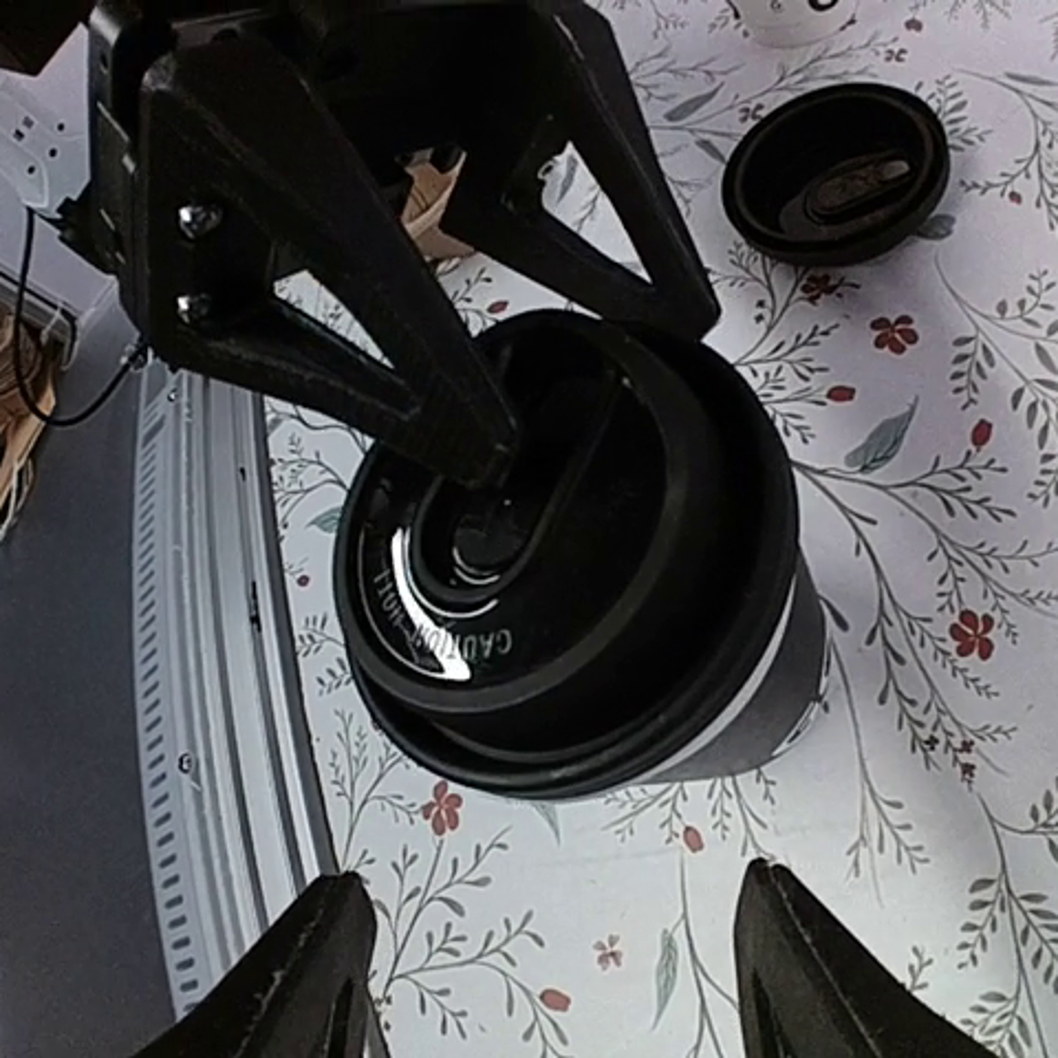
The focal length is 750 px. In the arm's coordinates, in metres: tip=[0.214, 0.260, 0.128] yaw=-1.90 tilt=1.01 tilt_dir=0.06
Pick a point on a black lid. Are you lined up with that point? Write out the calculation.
Black lid: at (836, 177)
Going straight down, the gripper lands at: (779, 872)
Offset right in the image ≈ 0.067 m
Offset up in the image ≈ 0.237 m
Image right, in the arm's axes = (cos(yaw), sin(yaw)) = (cos(-1.90), sin(-1.90)) = (-0.323, -0.946)
Image up, in the arm's axes = (-sin(yaw), cos(yaw)) = (0.946, -0.323)
Move = offset right · image right + offset up · image up = 0.067 · (-0.323, -0.946) + 0.237 · (0.946, -0.323) = (0.203, -0.140) m
Target = tip + move = (0.214, 0.260) + (0.203, -0.140) = (0.417, 0.120) m
Distance to move = √(0.203² + (-0.140)²) = 0.247 m
Lined up (within 0.02 m)? 0.247 ≥ 0.02, so no
